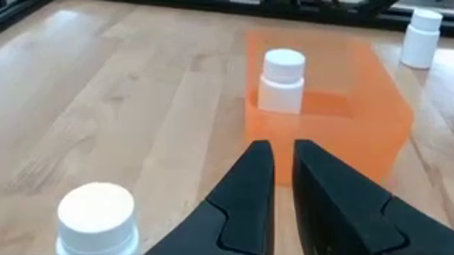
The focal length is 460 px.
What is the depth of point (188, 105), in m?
0.463
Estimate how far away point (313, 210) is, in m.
0.085
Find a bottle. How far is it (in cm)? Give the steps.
Pixel: (423, 31)
Endpoints: (414, 68), (428, 10)
Apparent span = √((428 − 414)² + (68 − 10)²) = 60 px
Actual span ≈ 7.6 cm
Depth = focal length × actual span / apparent span = 460 × 7.6 / 60 = 58.3 cm
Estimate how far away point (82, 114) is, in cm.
43.0
